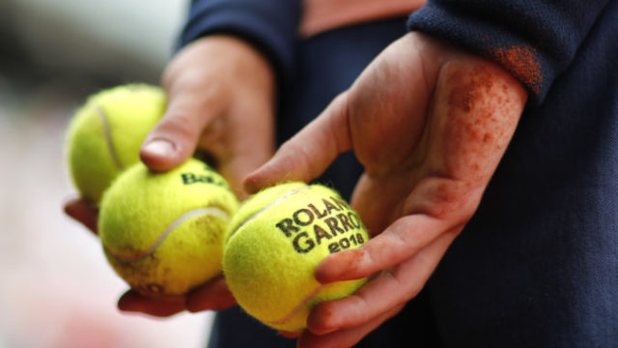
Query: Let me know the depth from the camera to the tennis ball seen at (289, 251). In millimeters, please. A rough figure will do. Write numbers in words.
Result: Three hundred fifty-three millimetres.
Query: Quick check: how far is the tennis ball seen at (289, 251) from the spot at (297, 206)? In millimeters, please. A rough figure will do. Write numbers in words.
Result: Twenty-three millimetres.
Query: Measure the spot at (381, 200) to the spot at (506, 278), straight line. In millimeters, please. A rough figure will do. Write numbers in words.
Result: Seventy-seven millimetres.
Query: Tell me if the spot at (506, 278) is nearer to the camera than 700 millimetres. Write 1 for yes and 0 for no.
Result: 1
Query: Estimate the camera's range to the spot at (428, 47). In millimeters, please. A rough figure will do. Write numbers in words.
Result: Three hundred sixty-eight millimetres.
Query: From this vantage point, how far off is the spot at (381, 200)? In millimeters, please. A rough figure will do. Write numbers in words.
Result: Four hundred seven millimetres.
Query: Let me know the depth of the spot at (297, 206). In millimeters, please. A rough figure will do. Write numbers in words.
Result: Three hundred sixty-five millimetres.
